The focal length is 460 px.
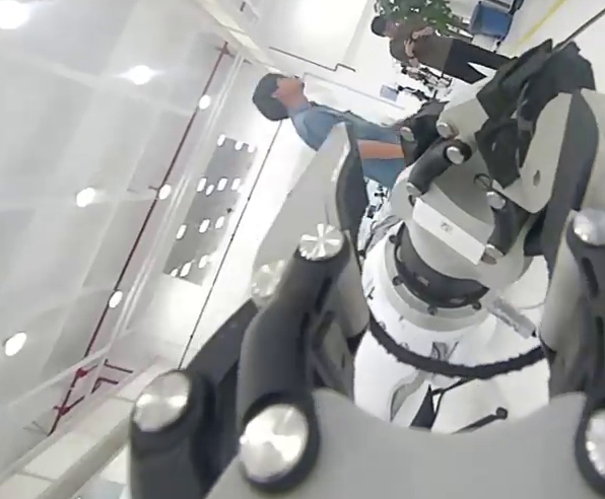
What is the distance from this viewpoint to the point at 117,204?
662.1 cm

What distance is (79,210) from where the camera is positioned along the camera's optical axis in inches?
244.20

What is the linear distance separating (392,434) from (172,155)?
24.344 feet

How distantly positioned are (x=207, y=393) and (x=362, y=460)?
2.9cm

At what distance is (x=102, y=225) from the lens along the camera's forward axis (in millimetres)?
6553

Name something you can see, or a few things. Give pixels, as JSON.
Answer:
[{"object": "zip tie", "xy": [599, 12]}]

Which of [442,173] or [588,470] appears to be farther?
[442,173]

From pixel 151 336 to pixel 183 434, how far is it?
26.002 ft

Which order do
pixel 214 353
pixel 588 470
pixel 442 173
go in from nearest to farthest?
pixel 588 470, pixel 214 353, pixel 442 173

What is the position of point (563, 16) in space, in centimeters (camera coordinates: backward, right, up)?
(-297.4, 206.8, 184.6)

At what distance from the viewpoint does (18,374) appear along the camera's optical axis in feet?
21.345

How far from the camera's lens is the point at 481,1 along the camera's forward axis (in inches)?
182.16

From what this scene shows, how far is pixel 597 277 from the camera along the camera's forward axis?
70 millimetres

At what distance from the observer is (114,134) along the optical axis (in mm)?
6134

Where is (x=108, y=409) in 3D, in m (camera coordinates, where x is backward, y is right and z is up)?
(-7.408, -2.156, -1.778)

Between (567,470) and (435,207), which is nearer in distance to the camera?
(567,470)

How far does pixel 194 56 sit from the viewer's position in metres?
6.633

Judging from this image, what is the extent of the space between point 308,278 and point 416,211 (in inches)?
4.63
